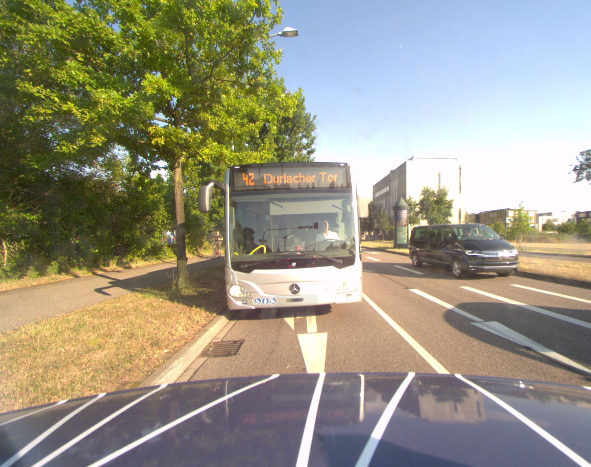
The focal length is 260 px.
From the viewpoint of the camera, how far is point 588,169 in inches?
719

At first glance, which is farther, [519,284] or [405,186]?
[405,186]

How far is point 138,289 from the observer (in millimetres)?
8405

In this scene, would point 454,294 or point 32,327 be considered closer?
point 32,327

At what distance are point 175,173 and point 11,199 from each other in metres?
6.73

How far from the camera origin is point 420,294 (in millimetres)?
7027

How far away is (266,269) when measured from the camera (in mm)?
4595

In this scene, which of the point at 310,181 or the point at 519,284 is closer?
the point at 310,181

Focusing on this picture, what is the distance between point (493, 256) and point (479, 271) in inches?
24.6

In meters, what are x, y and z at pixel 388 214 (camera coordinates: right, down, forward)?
(28.04, -5.72, 75.17)

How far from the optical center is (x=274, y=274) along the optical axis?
4.54 metres

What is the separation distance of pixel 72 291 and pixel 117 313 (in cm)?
330

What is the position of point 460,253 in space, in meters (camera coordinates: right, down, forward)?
(5.71, 0.67, 8.45)

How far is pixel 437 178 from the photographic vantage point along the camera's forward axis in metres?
73.6

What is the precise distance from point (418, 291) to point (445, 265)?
262 cm

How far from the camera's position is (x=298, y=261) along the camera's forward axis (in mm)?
4397

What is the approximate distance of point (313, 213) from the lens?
488 cm

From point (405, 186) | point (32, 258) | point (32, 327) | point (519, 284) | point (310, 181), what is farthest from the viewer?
point (405, 186)

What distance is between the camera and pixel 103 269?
1136cm

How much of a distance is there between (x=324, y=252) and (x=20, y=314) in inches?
246

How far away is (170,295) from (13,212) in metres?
5.64

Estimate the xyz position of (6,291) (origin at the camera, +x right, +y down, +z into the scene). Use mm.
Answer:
(-7423, 1522, 7702)

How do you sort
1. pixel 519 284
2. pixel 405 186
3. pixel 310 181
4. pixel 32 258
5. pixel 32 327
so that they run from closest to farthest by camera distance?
pixel 310 181, pixel 32 327, pixel 519 284, pixel 32 258, pixel 405 186
